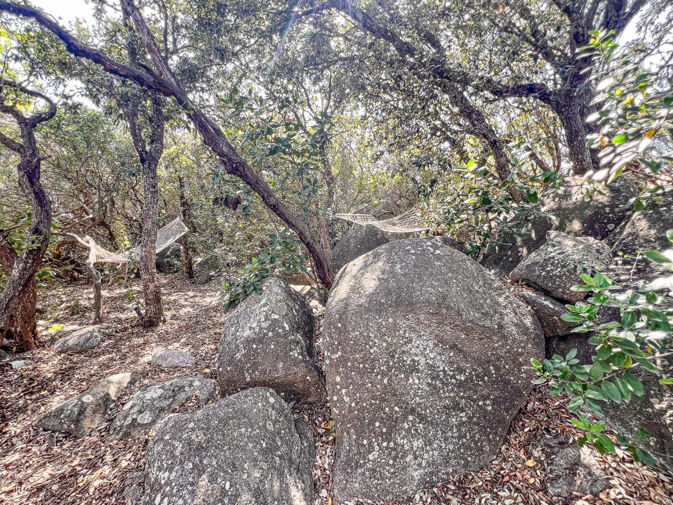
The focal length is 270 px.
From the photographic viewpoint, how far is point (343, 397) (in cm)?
206

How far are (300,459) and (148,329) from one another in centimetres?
422

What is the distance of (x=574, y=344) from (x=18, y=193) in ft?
32.7

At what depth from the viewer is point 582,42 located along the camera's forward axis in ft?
10.5

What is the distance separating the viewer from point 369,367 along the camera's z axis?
6.68 ft

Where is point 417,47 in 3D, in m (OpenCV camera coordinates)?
(1.10, -2.78, 3.65)

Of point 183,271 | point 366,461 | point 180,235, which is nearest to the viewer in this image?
point 366,461

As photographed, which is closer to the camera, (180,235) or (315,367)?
(315,367)

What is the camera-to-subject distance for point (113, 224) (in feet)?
28.0

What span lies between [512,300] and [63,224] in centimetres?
835

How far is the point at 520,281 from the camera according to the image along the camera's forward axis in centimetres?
248

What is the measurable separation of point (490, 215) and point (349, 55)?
3.38m

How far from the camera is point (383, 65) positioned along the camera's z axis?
12.7ft

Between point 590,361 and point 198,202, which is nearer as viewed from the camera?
point 590,361

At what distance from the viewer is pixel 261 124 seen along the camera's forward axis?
3.38 metres

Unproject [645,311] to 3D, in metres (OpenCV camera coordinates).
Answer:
(1.07, 0.21, 0.91)

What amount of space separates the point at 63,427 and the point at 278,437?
2110mm

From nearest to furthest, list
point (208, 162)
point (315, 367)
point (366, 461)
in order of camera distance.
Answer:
point (366, 461) → point (315, 367) → point (208, 162)

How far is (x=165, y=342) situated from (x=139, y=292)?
274 centimetres

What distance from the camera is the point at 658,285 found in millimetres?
807

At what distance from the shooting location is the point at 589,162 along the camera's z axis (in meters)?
3.68

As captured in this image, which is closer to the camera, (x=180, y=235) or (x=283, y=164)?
(x=283, y=164)

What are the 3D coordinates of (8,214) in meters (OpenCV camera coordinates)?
(-6.81, -0.78, 5.55)
